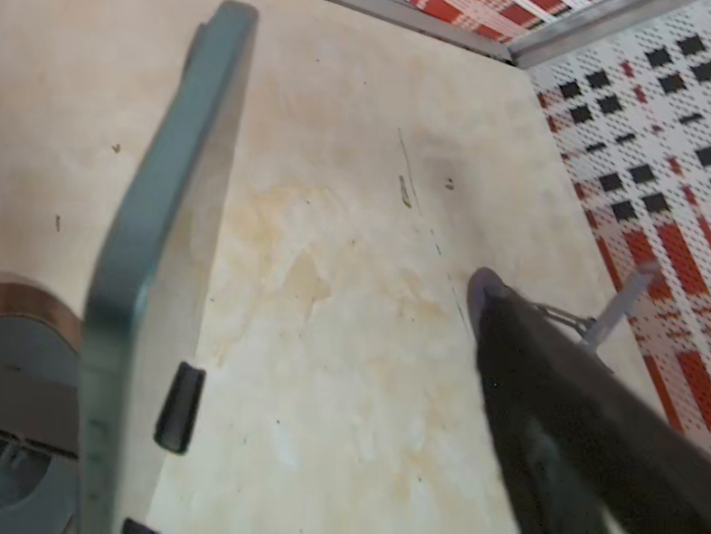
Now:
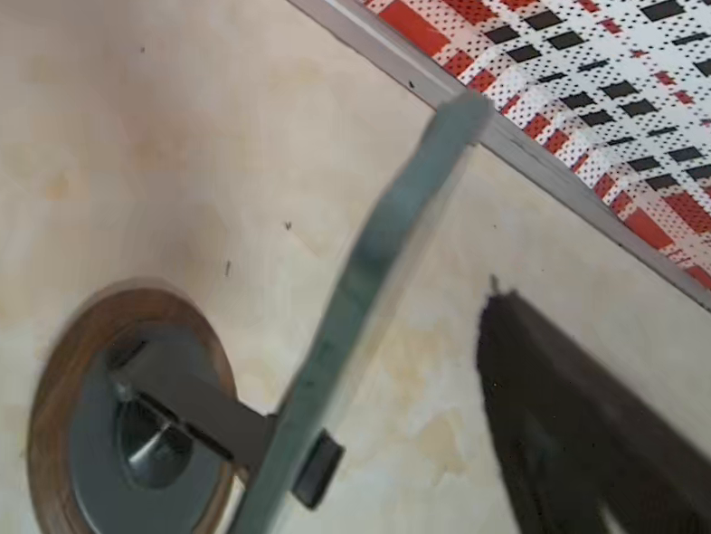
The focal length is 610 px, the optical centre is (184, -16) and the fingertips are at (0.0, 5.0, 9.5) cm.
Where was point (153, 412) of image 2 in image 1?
out of view
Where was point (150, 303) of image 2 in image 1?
out of view
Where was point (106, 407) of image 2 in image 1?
out of view
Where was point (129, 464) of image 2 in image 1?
out of view
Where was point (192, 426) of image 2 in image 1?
[33, 441]
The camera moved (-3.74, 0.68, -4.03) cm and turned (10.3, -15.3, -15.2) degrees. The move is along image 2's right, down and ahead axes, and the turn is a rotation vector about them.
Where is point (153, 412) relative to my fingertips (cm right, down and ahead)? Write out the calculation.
Same point in image 1: out of view, so can't triangulate
Depth ≈ 23.4 cm
Right of the camera ≈ -1.2 cm
Down from the camera ≈ 15.4 cm
Offset = (right, down, depth) − fingertips = (-1.2, 15.4, 23.4) − (0.0, 5.0, 9.5) = (-1.2, 10.4, 13.9) cm
If I closed now, would that point be between the fingertips? no
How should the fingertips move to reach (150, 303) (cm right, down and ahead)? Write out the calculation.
Same point in image 1: out of view, so can't triangulate
Depth ≈ 26.0 cm
Right of the camera ≈ -1.5 cm
Down from the camera ≈ 12.8 cm
Offset = (right, down, depth) − fingertips = (-1.5, 12.8, 26.0) − (0.0, 5.0, 9.5) = (-1.5, 7.8, 16.5) cm
If I closed now, would that point be between the fingertips? no
